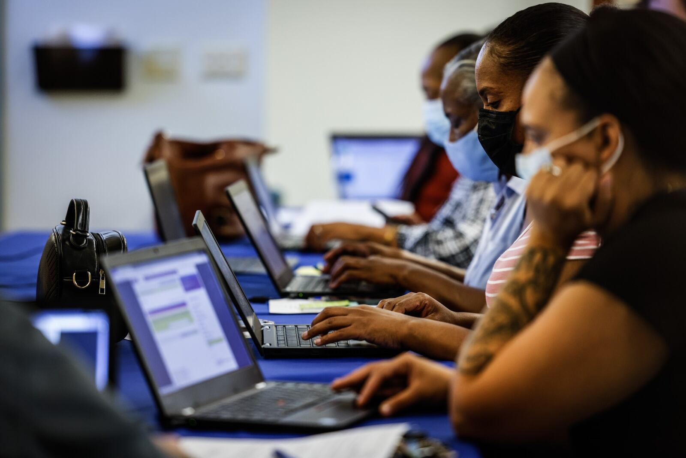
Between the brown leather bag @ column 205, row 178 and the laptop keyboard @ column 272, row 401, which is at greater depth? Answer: brown leather bag
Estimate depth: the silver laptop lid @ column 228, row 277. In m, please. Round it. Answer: 1.73
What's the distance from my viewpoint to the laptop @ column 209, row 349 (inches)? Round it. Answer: 59
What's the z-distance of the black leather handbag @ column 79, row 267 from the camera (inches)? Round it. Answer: 71
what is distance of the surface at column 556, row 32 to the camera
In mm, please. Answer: 1845
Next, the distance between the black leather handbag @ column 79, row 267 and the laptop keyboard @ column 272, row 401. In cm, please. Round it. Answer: 48
